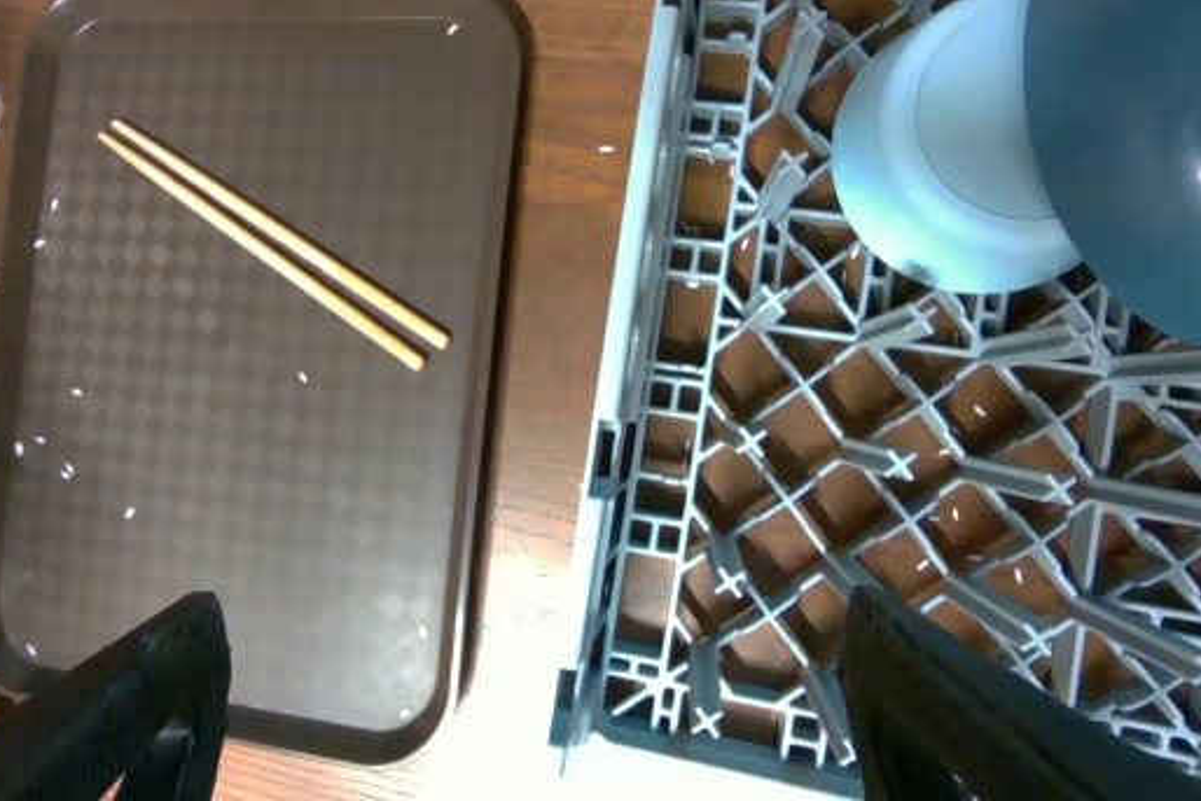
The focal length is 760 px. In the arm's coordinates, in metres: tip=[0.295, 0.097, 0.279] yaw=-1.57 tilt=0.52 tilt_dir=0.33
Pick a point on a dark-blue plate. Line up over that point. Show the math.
Dark-blue plate: at (1181, 122)
Where the gripper would land: (646, 486)
Error right in the picture ≈ 0.170 m
Error up in the picture ≈ 0.124 m
Picture right, in the arm's axes = (cos(yaw), sin(yaw)) = (cos(-1.57), sin(-1.57)) = (0.001, -1.000)
Picture up, in the arm's axes = (-sin(yaw), cos(yaw)) = (1.000, 0.001)
Move = error right * picture right + error up * picture up = 0.170 * (0.001, -1.000) + 0.124 * (1.000, 0.001) = (0.124, -0.170) m
Goal = tip + move = (0.295, 0.097) + (0.124, -0.170) = (0.419, -0.073) m
Length of the move = sqrt(0.124^2 + (-0.170)^2) = 0.210 m
Lined up already (within 0.02 m)? 0.210 >= 0.02, so no
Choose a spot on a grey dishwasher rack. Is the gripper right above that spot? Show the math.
Grey dishwasher rack: at (737, 542)
Where the gripper would land: (646, 486)
Error right in the picture ≈ 0.043 m
Error up in the picture ≈ -0.027 m
Picture right, in the arm's axes = (cos(yaw), sin(yaw)) = (cos(-1.57), sin(-1.57)) = (0.001, -1.000)
Picture up, in the arm's axes = (-sin(yaw), cos(yaw)) = (1.000, 0.001)
Move = error right * picture right + error up * picture up = 0.043 * (0.001, -1.000) + (-0.027) * (1.000, 0.001) = (-0.027, -0.043) m
Goal = tip + move = (0.295, 0.097) + (-0.027, -0.043) = (0.268, 0.054) m
Length of the move = sqrt((-0.027)^2 + (-0.043)^2) = 0.051 m
Lined up (within 0.02 m)? 0.051 >= 0.02, so no
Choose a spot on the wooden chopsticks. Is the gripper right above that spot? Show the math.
Wooden chopsticks: at (265, 253)
Where the gripper would land: (646, 486)
Error right in the picture ≈ -0.208 m
Error up in the picture ≈ 0.122 m
Picture right, in the arm's axes = (cos(yaw), sin(yaw)) = (cos(-1.57), sin(-1.57)) = (0.001, -1.000)
Picture up, in the arm's axes = (-sin(yaw), cos(yaw)) = (1.000, 0.001)
Move = error right * picture right + error up * picture up = -0.208 * (0.001, -1.000) + 0.122 * (1.000, 0.001) = (0.122, 0.208) m
Goal = tip + move = (0.295, 0.097) + (0.122, 0.208) = (0.417, 0.305) m
Length of the move = sqrt(0.122^2 + 0.208^2) = 0.241 m
Lined up (within 0.02 m)? 0.241 >= 0.02, so no
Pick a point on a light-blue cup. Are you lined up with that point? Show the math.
Light-blue cup: at (959, 159)
Where the gripper would land: (646, 486)
Error right in the picture ≈ 0.115 m
Error up in the picture ≈ 0.124 m
Picture right, in the arm's axes = (cos(yaw), sin(yaw)) = (cos(-1.57), sin(-1.57)) = (0.001, -1.000)
Picture up, in the arm's axes = (-sin(yaw), cos(yaw)) = (1.000, 0.001)
Move = error right * picture right + error up * picture up = 0.115 * (0.001, -1.000) + 0.124 * (1.000, 0.001) = (0.124, -0.115) m
Goal = tip + move = (0.295, 0.097) + (0.124, -0.115) = (0.419, -0.018) m
Length of the move = sqrt(0.124^2 + (-0.115)^2) = 0.169 m
Lined up (within 0.02 m)? 0.169 >= 0.02, so no
